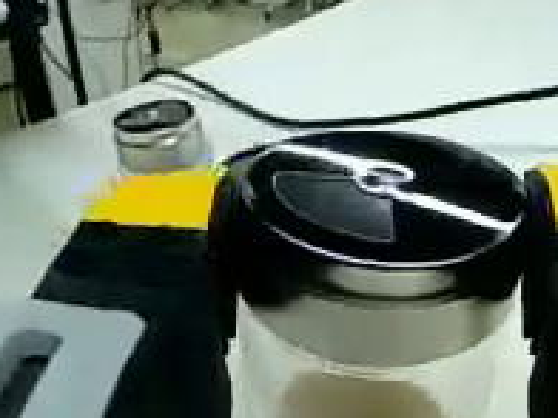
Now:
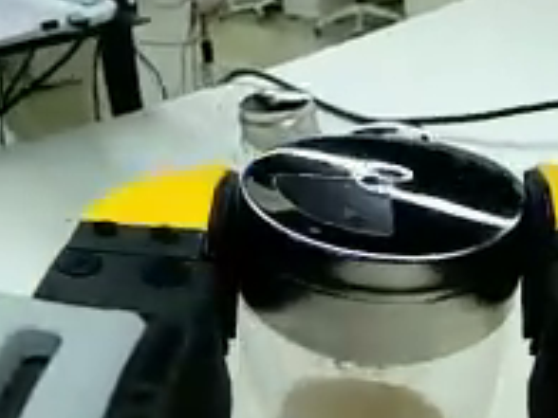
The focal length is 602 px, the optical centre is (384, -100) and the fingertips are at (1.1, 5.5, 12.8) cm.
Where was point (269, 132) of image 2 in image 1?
[148, 152]
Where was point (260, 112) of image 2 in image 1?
[133, 131]
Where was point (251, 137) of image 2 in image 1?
[129, 158]
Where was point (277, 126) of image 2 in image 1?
[156, 146]
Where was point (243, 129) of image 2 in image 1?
[118, 148]
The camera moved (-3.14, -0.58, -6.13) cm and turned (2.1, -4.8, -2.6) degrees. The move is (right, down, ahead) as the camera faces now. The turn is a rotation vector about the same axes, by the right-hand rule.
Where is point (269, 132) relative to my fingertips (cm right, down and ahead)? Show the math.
Same point in image 1: (148, 152)
Lens distortion: too large to triangulate
Depth: about 30.9 cm
Right of the camera: about -6.4 cm
Down from the camera: about 12.8 cm
Offset = (right, down, depth) - fingertips = (-6.4, 12.8, 30.9) - (1.1, 5.5, 12.8) = (-7.5, 7.3, 18.1) cm
Is that point where the fingertips would close? no
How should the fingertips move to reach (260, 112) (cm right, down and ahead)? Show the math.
Same point in image 1: (133, 131)
Lens distortion: too large to triangulate
Depth: about 31.4 cm
Right of the camera: about -6.9 cm
Down from the camera: about 11.8 cm
Offset = (right, down, depth) - fingertips = (-6.9, 11.8, 31.4) - (1.1, 5.5, 12.8) = (-8.0, 6.3, 18.6) cm
Is that point where the fingertips would close? no
